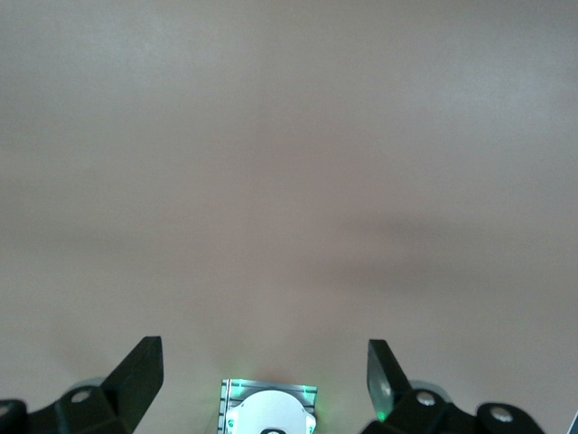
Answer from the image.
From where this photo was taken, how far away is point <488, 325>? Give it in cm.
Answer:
69 cm
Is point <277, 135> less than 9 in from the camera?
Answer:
no
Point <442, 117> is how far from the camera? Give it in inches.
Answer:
22 in
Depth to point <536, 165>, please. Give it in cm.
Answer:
60 cm
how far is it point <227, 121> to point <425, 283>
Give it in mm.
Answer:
462 mm
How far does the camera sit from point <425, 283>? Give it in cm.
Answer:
66 cm
